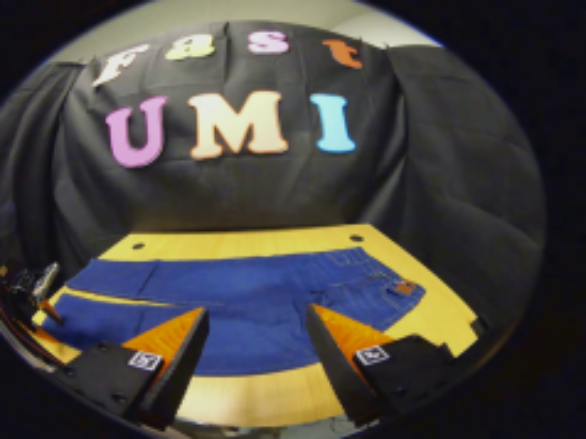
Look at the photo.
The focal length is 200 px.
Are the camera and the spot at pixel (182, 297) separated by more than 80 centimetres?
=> No.
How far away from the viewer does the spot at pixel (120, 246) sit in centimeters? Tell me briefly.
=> Approximately 54.4 centimetres.
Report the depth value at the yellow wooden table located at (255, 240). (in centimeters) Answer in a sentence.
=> The yellow wooden table located at (255, 240) sits about 68.0 centimetres away.
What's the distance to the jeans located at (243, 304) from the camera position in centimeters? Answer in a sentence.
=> The depth is 36.3 centimetres.
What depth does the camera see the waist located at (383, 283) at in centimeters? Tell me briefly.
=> 43.1 centimetres from the camera.
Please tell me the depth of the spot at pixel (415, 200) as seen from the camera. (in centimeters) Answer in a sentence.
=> It's roughly 91.2 centimetres from the lens.
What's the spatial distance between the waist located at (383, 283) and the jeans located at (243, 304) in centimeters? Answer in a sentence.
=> My estimate is 33.9 centimetres.
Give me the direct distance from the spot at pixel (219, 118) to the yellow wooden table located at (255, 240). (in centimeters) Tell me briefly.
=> Around 53.4 centimetres.
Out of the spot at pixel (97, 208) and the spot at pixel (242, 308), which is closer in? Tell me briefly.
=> The spot at pixel (242, 308), by the look of it.
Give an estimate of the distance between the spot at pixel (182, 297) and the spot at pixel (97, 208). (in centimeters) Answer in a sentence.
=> I'd say 66.9 centimetres.
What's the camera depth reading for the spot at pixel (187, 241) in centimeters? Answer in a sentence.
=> The spot at pixel (187, 241) sits about 64.0 centimetres away.
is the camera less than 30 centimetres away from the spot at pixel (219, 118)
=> No.
